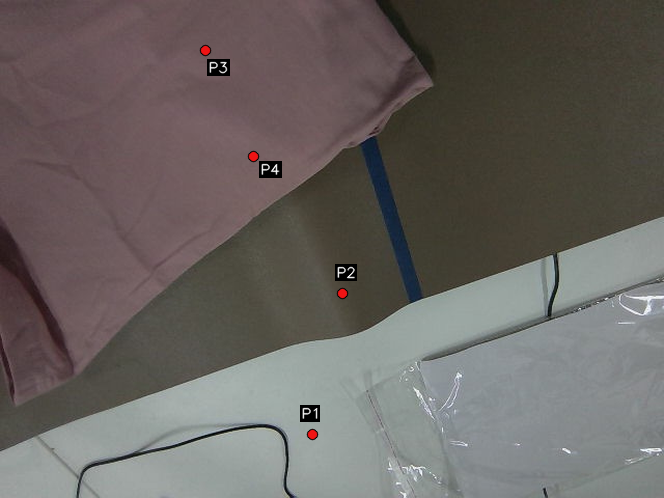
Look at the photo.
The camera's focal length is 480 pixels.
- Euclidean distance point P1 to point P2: 28.8 centimetres
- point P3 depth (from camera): 25.1 centimetres
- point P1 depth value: 55.5 centimetres
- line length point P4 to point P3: 6.1 centimetres
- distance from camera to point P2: 33.5 centimetres
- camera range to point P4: 28.1 centimetres
